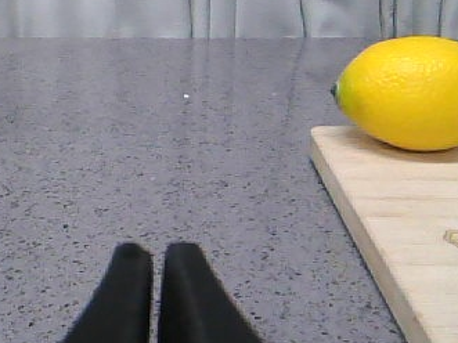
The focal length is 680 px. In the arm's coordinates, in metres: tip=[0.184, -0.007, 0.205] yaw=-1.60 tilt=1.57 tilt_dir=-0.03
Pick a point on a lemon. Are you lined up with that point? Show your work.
Lemon: at (421, 91)
Going straight down, the gripper lands: below the picture
Gap right in the picture ≈ 0.144 m
Gap up in the picture ≈ 0.244 m
Picture right, in the arm's axes = (cos(yaw), sin(yaw)) = (cos(-1.60), sin(-1.60)) = (-0.029, -1.000)
Picture up, in the arm's axes = (-sin(yaw), cos(yaw)) = (1.000, -0.029)
Move = gap right × picture right + gap up × picture up = 0.144 × (-0.029, -1.000) + 0.244 × (1.000, -0.029) = (0.240, -0.151) m
Target = tip + move = (0.184, -0.007) + (0.240, -0.151) = (0.424, -0.158) m
Length of the move = √(0.240² + (-0.151)²) = 0.284 m
Lined up (within 0.02 m)? 0.284 ≥ 0.02, so no
